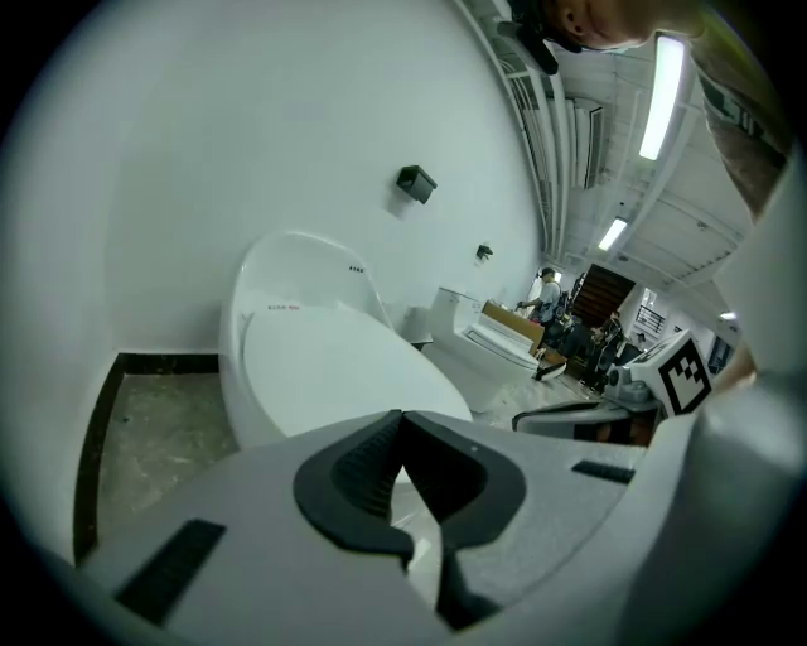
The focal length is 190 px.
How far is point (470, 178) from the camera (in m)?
1.175
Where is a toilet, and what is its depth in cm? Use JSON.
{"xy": [483, 357], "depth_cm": 99.4}
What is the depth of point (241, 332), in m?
0.266
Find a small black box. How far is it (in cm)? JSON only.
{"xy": [412, 178], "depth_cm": 77.2}
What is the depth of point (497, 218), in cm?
171.4
